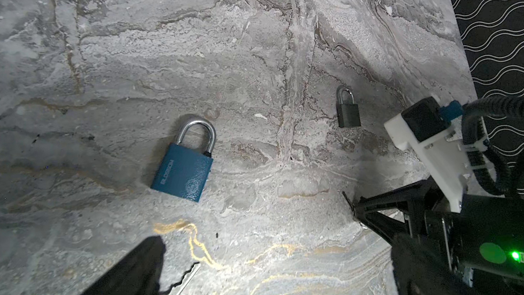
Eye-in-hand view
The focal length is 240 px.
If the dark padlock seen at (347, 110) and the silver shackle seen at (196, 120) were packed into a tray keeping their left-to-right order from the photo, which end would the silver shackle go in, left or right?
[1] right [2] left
[2]
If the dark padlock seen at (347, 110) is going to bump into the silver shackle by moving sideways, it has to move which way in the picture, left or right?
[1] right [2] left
[2]
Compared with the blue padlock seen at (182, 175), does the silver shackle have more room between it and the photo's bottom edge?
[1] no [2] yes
[2]
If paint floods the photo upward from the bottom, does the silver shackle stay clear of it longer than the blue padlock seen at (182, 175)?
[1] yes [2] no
[1]
